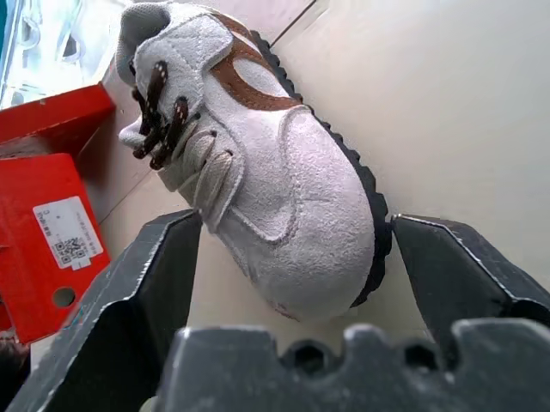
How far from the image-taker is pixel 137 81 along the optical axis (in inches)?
5.48

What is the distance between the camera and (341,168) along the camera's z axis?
0.111 metres

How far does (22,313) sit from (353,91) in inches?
11.64

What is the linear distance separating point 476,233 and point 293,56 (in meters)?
0.134

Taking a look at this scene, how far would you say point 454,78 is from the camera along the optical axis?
11.9 centimetres

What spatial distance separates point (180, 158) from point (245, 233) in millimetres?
46

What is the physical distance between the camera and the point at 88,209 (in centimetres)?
32.4

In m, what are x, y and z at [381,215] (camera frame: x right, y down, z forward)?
(0.038, 0.004, 0.118)

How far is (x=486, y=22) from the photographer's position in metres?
0.113

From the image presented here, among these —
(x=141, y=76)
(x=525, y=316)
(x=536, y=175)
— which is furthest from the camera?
(x=141, y=76)

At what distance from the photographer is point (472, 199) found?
0.113 meters

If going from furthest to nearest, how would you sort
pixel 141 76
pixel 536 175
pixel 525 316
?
pixel 141 76
pixel 536 175
pixel 525 316

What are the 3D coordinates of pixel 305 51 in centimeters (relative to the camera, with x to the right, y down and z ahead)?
(1.7, -7.7, 16.9)

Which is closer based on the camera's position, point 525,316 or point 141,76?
point 525,316

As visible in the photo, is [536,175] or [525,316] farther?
[536,175]

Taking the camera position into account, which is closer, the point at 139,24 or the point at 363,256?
the point at 363,256

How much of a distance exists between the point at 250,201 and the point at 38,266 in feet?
0.863

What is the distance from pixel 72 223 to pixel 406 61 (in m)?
0.306

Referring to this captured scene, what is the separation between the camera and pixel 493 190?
10.8 cm

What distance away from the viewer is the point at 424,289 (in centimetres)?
9.0

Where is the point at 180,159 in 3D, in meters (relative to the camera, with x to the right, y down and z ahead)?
(-0.037, -0.019, 0.138)

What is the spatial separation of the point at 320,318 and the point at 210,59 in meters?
0.101

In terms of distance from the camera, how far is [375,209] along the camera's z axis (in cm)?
11.4
